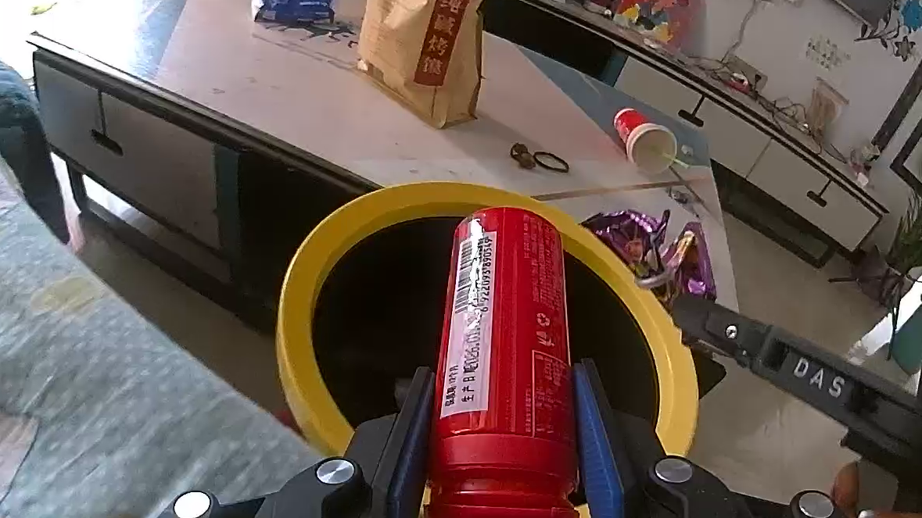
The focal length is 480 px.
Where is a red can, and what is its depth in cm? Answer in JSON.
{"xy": [505, 441], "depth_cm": 9.8}
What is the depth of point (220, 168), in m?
0.54
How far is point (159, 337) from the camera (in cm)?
15.6
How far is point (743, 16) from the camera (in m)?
1.65
